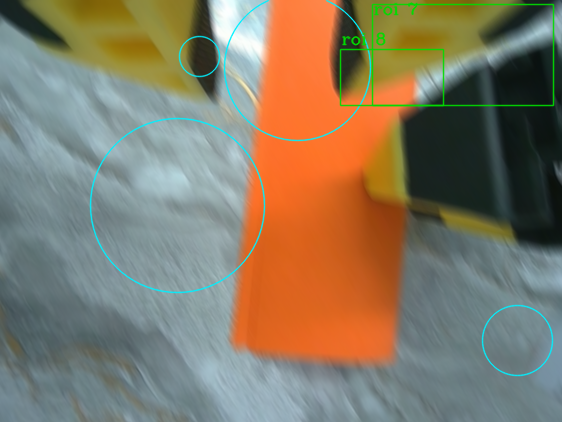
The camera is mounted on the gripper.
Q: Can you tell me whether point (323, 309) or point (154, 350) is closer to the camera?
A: Point (154, 350).
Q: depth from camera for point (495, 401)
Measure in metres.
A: The depth is 0.266 metres.
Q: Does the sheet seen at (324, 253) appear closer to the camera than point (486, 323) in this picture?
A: Yes
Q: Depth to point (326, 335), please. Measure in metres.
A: Estimated at 0.183 metres.
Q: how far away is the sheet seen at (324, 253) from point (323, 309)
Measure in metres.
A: roughly 0.030 metres
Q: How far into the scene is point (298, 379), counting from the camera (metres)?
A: Looks like 0.188 metres.
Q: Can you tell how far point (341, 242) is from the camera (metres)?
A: 0.186 metres from the camera.
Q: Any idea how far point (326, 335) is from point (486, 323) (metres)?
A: I'd say 0.156 metres.
